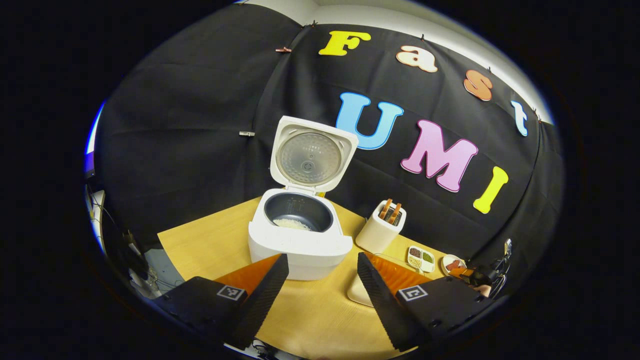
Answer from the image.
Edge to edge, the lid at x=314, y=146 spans 23.4 cm.
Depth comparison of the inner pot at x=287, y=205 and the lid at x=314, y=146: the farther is the inner pot.
